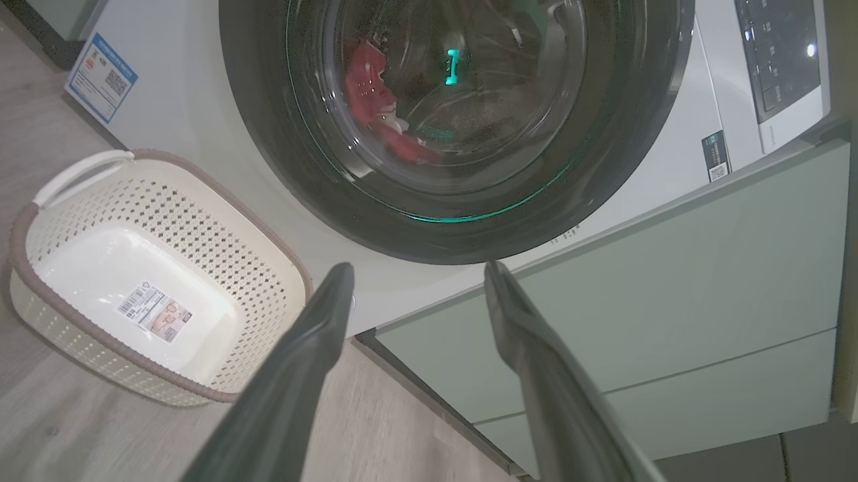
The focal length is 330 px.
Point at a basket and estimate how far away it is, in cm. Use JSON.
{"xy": [162, 285], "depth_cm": 48.4}
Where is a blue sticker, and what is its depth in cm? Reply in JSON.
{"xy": [105, 77], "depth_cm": 43.3}
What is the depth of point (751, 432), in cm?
80.4
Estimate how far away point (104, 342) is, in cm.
28.9
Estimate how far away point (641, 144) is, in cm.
37.7
